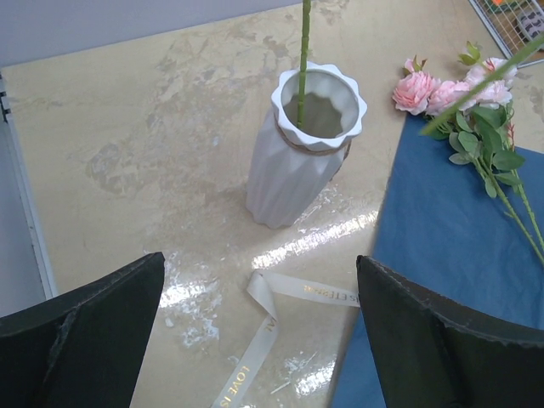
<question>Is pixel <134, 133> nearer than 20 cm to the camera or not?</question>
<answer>No.</answer>
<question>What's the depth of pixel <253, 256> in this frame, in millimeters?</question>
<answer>About 439 mm.</answer>
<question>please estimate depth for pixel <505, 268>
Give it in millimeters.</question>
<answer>About 486 mm.</answer>
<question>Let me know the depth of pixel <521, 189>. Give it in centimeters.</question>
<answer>About 50.1 cm.</answer>
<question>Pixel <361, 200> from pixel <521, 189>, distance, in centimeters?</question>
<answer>About 25.1 cm.</answer>
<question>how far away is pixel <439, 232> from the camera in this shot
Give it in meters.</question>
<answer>About 0.486 m.</answer>
